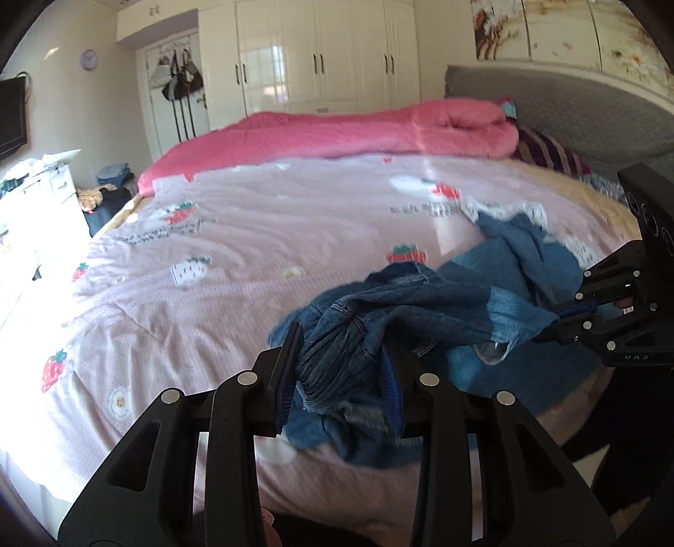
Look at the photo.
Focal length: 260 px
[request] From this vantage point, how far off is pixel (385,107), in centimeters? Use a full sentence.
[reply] The range from the camera to pixel (385,107) is 250.8 centimeters.
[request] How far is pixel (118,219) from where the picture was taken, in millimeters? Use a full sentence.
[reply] From the viewpoint of this photo, pixel (118,219) is 530 millimeters away.
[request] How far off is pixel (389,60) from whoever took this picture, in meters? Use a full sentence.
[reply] The estimated depth of pixel (389,60) from the camera is 2.162 meters.
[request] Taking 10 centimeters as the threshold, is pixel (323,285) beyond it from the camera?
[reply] Yep.
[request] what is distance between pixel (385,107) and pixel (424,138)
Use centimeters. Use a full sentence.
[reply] Pixel (385,107) and pixel (424,138) sit about 224.3 centimeters from each other.
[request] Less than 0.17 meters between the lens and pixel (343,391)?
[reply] Yep.
